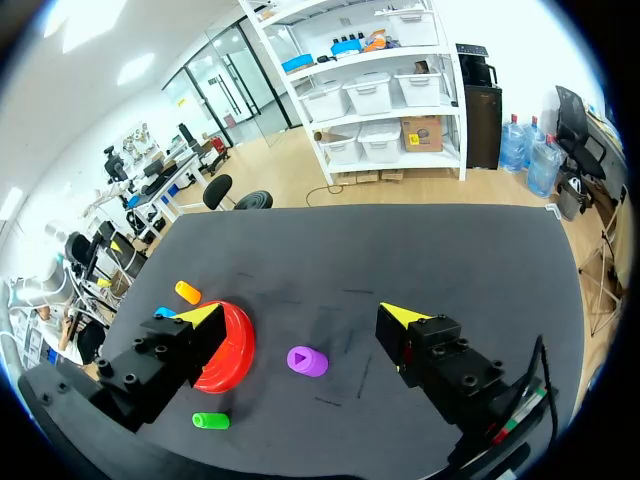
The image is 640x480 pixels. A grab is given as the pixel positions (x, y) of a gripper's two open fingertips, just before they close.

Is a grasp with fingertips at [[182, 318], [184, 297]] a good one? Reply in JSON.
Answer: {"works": false, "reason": "finger_hits_object"}

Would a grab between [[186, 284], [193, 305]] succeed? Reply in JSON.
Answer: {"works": true}

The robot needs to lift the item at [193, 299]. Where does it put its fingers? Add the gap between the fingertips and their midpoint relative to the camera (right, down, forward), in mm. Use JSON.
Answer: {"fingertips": [[184, 303], [195, 285]], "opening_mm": 50, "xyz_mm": [-252, 131, 390]}

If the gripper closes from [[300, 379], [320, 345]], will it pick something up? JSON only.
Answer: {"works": true}

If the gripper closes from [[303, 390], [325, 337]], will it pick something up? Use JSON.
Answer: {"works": true}

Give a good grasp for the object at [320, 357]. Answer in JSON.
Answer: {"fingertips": [[301, 381], [318, 343]]}

